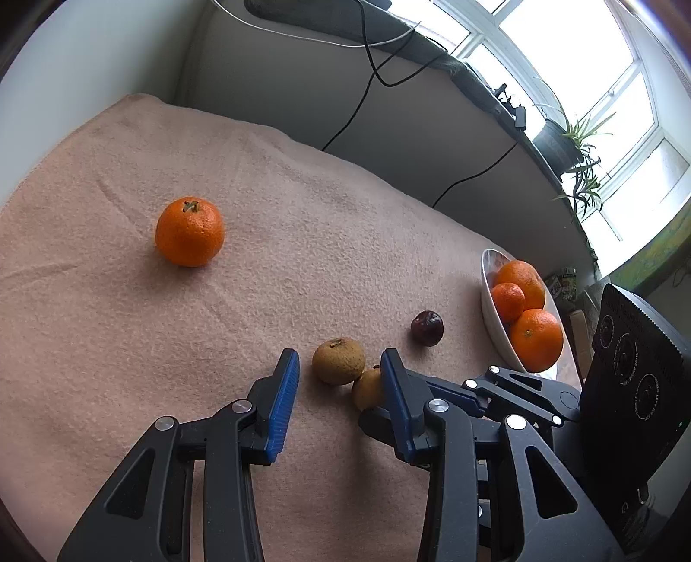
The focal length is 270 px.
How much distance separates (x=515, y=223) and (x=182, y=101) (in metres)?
0.735

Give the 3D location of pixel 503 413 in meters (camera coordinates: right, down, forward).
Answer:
(0.094, 0.072, 0.119)

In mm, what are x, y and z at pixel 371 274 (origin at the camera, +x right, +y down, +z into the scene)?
(22, -10, 189)

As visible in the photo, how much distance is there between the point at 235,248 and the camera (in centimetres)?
14.4

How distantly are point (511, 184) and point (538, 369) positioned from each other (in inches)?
16.49

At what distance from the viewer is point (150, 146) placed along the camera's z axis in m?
0.141

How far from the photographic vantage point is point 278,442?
0.072 metres

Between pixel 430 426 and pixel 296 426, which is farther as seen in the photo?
pixel 296 426

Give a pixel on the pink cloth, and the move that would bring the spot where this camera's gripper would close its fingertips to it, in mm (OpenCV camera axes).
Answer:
(129, 324), offset (-94, -18, -40)

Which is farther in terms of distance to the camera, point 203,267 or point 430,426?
point 203,267

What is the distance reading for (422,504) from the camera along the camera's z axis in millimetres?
109

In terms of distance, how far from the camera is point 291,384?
100 mm

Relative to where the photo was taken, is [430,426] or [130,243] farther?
[130,243]

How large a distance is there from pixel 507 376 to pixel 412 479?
86mm

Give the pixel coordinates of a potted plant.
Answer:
[579, 143]

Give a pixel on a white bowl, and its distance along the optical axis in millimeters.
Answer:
[488,302], 214 millimeters

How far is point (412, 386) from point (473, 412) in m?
0.067

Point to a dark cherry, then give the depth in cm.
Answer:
(427, 328), 17.0 cm

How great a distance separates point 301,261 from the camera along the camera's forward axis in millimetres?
164

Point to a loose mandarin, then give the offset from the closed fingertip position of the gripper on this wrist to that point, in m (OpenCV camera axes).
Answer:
[189, 231], offset (-0.069, -0.061, -0.025)

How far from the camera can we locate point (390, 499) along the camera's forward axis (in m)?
0.105

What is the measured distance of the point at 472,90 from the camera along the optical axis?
11.43 inches
